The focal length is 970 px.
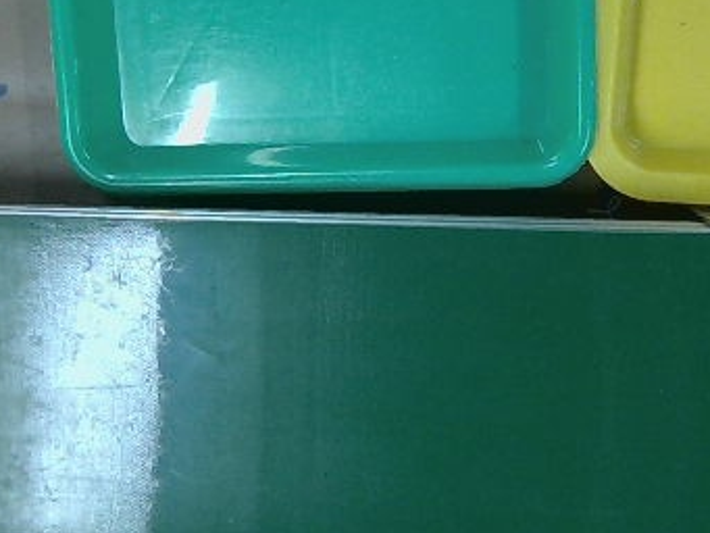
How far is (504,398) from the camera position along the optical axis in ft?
1.410

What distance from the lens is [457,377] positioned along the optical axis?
0.431 m

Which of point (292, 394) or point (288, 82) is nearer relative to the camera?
point (292, 394)

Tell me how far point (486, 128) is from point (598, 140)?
0.058 m

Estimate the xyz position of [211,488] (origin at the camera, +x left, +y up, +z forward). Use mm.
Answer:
(64, -100, 457)

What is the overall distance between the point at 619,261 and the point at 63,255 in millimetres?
242

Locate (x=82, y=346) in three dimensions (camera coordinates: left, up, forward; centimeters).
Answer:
(11.9, -3.5, 45.0)

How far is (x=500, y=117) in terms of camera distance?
1.532 feet

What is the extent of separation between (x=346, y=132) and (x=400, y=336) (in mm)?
113

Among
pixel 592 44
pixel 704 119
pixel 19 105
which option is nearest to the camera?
pixel 592 44

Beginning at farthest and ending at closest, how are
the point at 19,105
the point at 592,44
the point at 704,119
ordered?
1. the point at 19,105
2. the point at 704,119
3. the point at 592,44

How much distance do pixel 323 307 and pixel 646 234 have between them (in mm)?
144

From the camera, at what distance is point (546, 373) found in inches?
16.73

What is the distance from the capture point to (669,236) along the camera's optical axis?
1.328ft

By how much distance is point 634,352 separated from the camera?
16.44 inches

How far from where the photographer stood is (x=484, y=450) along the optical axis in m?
0.436

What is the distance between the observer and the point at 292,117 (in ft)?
1.587

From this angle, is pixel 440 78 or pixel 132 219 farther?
pixel 440 78

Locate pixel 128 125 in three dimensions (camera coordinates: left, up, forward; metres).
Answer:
(0.112, 0.070, 0.496)

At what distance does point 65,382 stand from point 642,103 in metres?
0.299

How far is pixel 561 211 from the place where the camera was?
0.478 m
